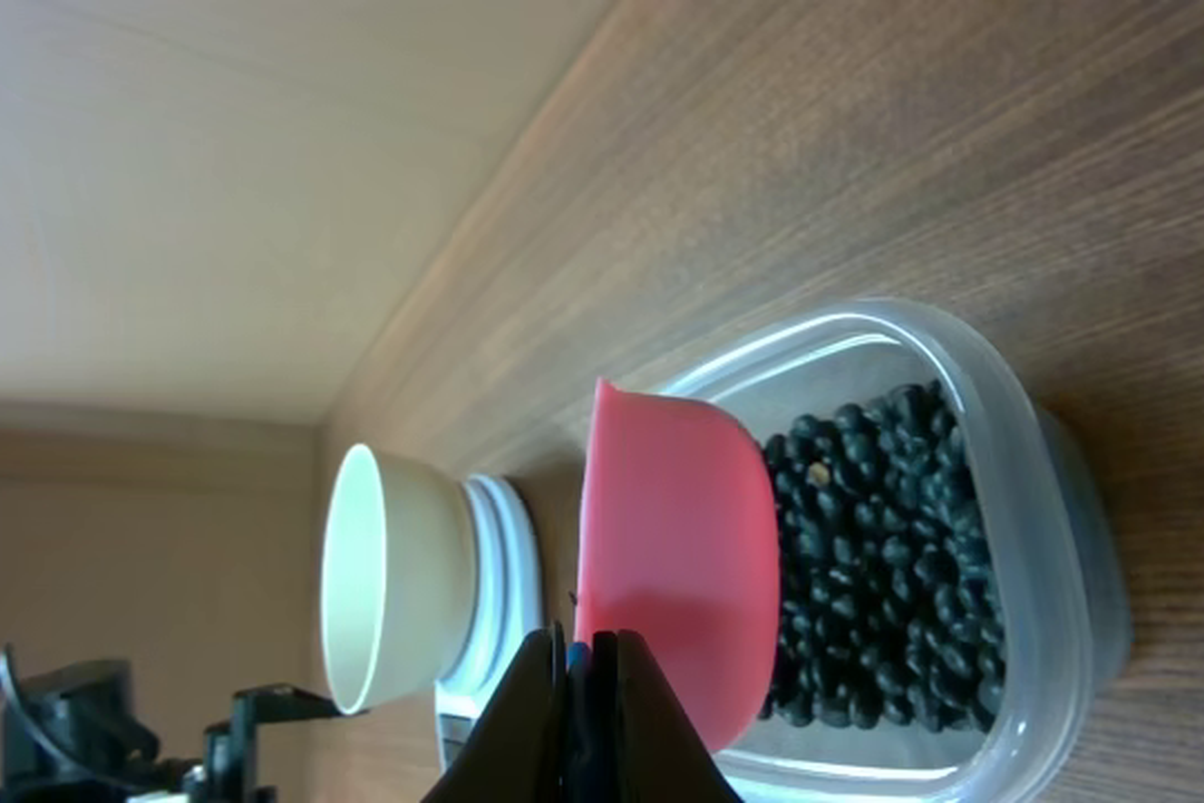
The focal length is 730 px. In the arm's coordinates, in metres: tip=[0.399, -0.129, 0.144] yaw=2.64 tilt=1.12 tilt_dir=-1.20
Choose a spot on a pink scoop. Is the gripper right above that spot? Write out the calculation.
Pink scoop: at (692, 520)
Going straight down, the gripper lands at: (1119, 610)
Gap right in the image: about -0.011 m
Gap up in the image: about 0.019 m
Image right, in the arm's axes = (cos(yaw), sin(yaw)) = (cos(2.64), sin(2.64)) = (-0.877, 0.481)
Image up, in the arm's axes = (-sin(yaw), cos(yaw)) = (-0.481, -0.877)
Move = gap right * image right + gap up * image up = -0.011 * (-0.877, 0.481) + 0.019 * (-0.481, -0.877) = (0.001, -0.022) m
Target = tip + move = (0.399, -0.129) + (0.001, -0.022) = (0.400, -0.151) m
Distance to move = sqrt(0.001^2 + (-0.022)^2) = 0.022 m
Lined up (within 0.02 m)? 0.022 >= 0.02, so no
